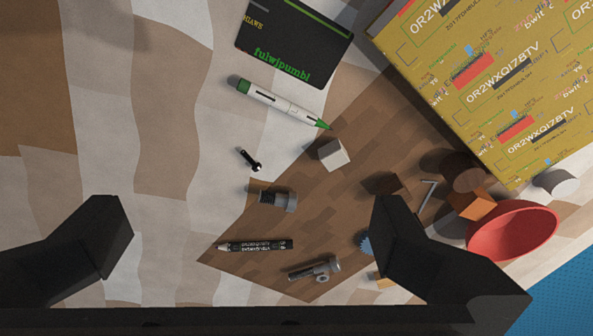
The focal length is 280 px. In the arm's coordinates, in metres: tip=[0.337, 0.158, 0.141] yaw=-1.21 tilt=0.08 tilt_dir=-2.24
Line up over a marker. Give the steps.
Marker: at (280, 104)
Spot straight below the gripper: (263, 81)
Offset right in the image ≈ 0.014 m
Offset up in the image ≈ -0.016 m
Image right, in the arm's axes = (cos(yaw), sin(yaw)) = (cos(-1.21), sin(-1.21)) = (0.353, -0.936)
Image up, in the arm's axes = (-sin(yaw), cos(yaw)) = (0.936, 0.353)
Move = offset right × image right + offset up × image up = 0.014 × (0.353, -0.936) + (-0.016) × (0.936, 0.353) = (-0.010, -0.019) m
New position = tip + move = (0.337, 0.158) + (-0.010, -0.019) = (0.327, 0.139) m
Distance to move = √((-0.010)² + (-0.019)²) = 0.021 m
Lined up before the move (within 0.02 m)? 0.021 ≥ 0.02, so no
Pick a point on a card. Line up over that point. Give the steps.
Card: at (293, 40)
Spot straight below the gripper: (263, 81)
Offset right in the image ≈ 0.027 m
Offset up in the image ≈ 0.036 m
Image right, in the arm's axes = (cos(yaw), sin(yaw)) = (cos(-1.21), sin(-1.21)) = (0.353, -0.936)
Image up, in the arm's axes = (-sin(yaw), cos(yaw)) = (0.936, 0.353)
Move = offset right × image right + offset up × image up = 0.027 × (0.353, -0.936) + 0.036 × (0.936, 0.353) = (0.043, -0.013) m
New position = tip + move = (0.337, 0.158) + (0.043, -0.013) = (0.380, 0.145) m
Distance to move = √(0.043² + (-0.013)²) = 0.045 m
Lined up before the move (within 0.02 m)? 0.045 ≥ 0.02, so no
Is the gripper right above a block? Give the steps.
Block: at (333, 156)
Spot straight below the gripper: (263, 81)
Offset right in the image ≈ 0.065 m
Offset up in the image ≈ -0.067 m
Image right, in the arm's axes = (cos(yaw), sin(yaw)) = (cos(-1.21), sin(-1.21)) = (0.353, -0.936)
Image up, in the arm's axes = (-sin(yaw), cos(yaw)) = (0.936, 0.353)
Move = offset right × image right + offset up × image up = 0.065 × (0.353, -0.936) + (-0.067) × (0.936, 0.353) = (-0.040, -0.084) m
New position = tip + move = (0.337, 0.158) + (-0.040, -0.084) = (0.297, 0.074) m
Distance to move = √((-0.040)² + (-0.084)²) = 0.093 m
Lined up (within 0.02 m)? 0.093 ≥ 0.02, so no
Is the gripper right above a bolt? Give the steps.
Bolt: at (250, 161)
Spot straight below the gripper: (263, 81)
Offset right in the image ≈ -0.017 m
Offset up in the image ≈ -0.081 m
Image right, in the arm's axes = (cos(yaw), sin(yaw)) = (cos(-1.21), sin(-1.21)) = (0.353, -0.936)
Image up, in the arm's axes = (-sin(yaw), cos(yaw)) = (0.936, 0.353)
Move = offset right × image right + offset up × image up = -0.017 × (0.353, -0.936) + (-0.081) × (0.936, 0.353) = (-0.082, -0.013) m
New position = tip + move = (0.337, 0.158) + (-0.082, -0.013) = (0.255, 0.145) m
Distance to move = √((-0.082)² + (-0.013)²) = 0.083 m
Lined up (within 0.02 m)? 0.083 ≥ 0.02, so no
